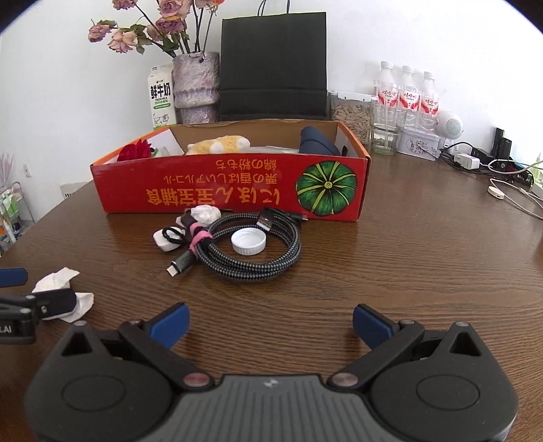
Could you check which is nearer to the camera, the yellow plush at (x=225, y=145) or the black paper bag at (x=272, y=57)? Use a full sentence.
From the camera's viewpoint, the closer of the yellow plush at (x=225, y=145) and the black paper bag at (x=272, y=57) is the yellow plush.
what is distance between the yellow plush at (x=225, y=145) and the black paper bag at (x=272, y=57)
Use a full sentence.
The estimated distance from the black paper bag at (x=272, y=57) to the yellow plush at (x=225, y=145) is 34.0cm.
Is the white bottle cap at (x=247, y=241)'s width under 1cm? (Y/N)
N
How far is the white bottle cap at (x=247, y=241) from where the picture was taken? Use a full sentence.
The estimated depth of the white bottle cap at (x=247, y=241) from the camera is 22.0cm.
